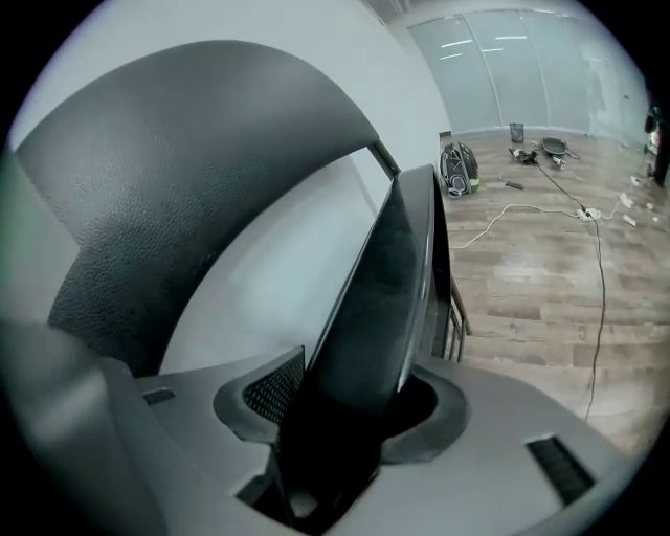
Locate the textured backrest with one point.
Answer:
[179, 179]

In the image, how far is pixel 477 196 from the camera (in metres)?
1.00

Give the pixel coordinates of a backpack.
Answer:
(458, 169)
